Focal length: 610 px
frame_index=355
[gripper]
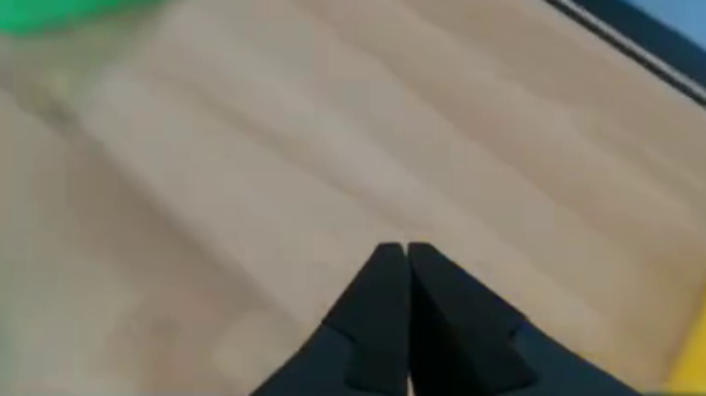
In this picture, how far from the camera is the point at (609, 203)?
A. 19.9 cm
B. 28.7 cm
B. 28.7 cm
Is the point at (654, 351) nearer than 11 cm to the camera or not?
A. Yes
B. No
B. No
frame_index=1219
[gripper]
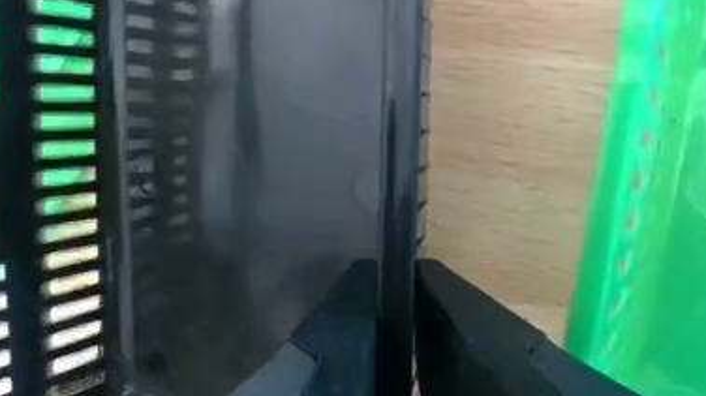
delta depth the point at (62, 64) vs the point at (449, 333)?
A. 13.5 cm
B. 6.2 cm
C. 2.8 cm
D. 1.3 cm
B. 6.2 cm
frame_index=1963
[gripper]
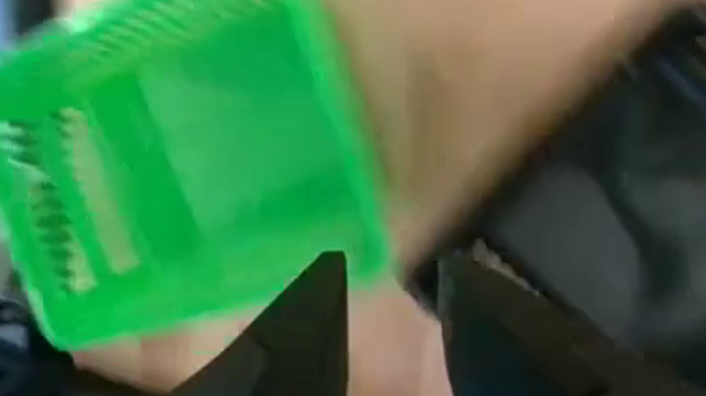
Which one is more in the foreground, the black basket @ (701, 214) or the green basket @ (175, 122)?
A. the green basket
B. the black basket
B. the black basket
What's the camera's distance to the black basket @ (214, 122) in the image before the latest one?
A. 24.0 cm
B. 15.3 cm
B. 15.3 cm
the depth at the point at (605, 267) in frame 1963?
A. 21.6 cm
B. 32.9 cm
A. 21.6 cm
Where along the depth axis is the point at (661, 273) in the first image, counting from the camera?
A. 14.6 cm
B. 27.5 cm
B. 27.5 cm
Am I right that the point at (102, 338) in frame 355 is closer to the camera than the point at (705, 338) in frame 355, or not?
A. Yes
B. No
B. No
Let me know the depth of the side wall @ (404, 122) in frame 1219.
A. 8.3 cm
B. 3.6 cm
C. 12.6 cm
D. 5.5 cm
A. 8.3 cm
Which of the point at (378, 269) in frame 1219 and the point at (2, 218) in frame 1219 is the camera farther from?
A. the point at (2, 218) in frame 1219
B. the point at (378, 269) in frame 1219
A. the point at (2, 218) in frame 1219
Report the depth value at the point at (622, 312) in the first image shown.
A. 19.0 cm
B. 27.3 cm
B. 27.3 cm
